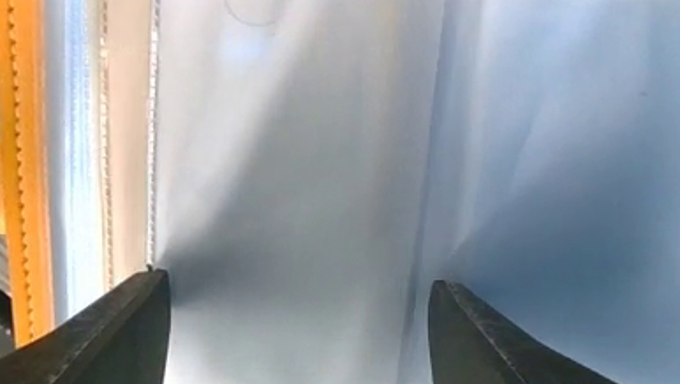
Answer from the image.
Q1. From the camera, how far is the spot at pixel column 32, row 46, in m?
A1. 0.141m

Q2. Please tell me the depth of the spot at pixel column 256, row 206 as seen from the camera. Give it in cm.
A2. 14.4cm

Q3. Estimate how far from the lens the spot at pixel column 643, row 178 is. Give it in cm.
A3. 13.1cm

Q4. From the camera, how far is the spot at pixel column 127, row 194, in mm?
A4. 147mm

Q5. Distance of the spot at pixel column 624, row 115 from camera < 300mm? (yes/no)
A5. yes

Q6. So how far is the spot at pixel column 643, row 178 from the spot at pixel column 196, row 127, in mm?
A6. 79mm

